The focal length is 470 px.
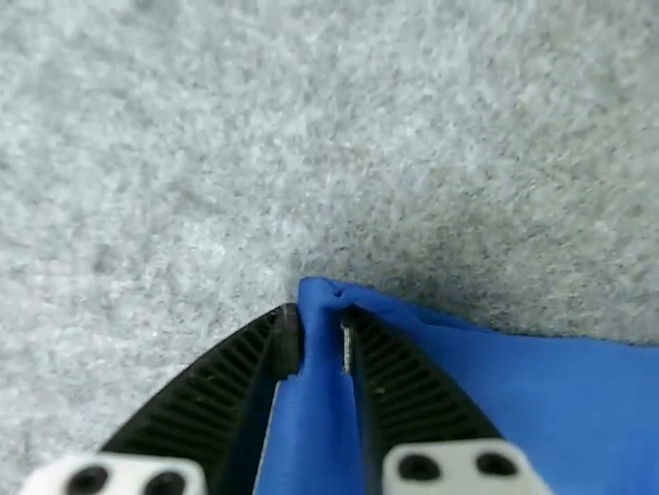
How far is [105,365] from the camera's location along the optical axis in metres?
0.13

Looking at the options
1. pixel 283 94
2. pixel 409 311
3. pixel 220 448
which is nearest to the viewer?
pixel 220 448

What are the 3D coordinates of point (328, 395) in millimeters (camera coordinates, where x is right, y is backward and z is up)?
(3, -126, -41)

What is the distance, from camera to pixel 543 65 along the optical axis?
102 millimetres

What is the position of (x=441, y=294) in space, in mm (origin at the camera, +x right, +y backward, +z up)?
(33, -125, -14)

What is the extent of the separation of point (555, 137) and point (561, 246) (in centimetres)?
2.9

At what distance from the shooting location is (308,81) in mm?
102

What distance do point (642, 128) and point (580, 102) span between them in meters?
0.02

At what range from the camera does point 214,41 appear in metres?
0.10

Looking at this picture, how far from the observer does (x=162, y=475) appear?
72 millimetres

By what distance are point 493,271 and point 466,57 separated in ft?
0.18

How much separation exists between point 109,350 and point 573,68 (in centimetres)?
13.3

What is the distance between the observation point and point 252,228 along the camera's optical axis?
0.12 metres

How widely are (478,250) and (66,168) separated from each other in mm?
101

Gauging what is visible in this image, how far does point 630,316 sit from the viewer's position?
0.13 metres

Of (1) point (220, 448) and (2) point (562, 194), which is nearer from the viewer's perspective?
(1) point (220, 448)

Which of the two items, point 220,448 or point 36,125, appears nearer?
point 220,448

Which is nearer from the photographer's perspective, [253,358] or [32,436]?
[253,358]

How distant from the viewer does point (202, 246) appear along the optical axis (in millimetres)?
117

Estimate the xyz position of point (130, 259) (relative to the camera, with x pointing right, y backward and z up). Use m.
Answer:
(-0.047, -0.118, -0.004)

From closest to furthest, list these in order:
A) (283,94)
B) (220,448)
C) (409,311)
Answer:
(220,448) < (283,94) < (409,311)

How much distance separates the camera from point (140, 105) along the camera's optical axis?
0.10 meters

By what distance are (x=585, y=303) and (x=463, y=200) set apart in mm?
47
